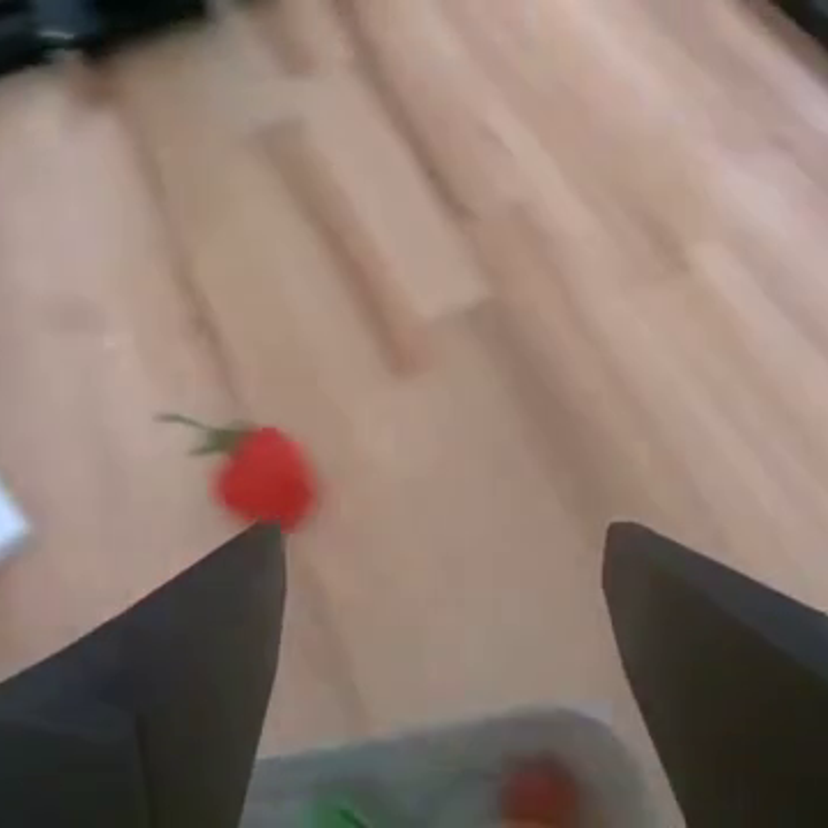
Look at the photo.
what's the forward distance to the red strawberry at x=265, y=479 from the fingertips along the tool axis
18.7 cm.
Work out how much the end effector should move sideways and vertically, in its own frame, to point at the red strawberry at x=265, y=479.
Left by 6.1 cm, down by 7.8 cm.
